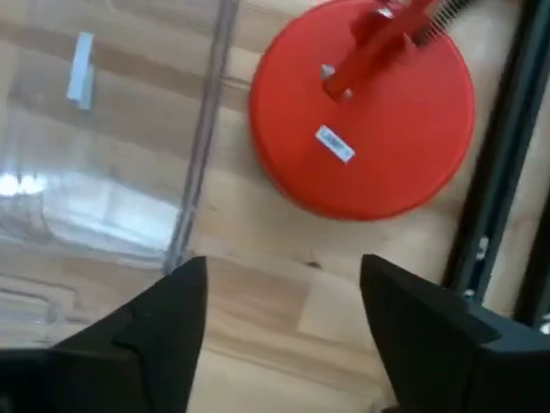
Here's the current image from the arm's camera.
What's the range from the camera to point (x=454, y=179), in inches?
10.5 in
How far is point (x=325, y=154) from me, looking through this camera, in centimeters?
24.0 cm
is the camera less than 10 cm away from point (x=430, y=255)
no
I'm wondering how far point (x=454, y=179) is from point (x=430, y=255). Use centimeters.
5.6 cm
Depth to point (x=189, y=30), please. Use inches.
10.2 in
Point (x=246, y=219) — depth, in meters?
0.259 m
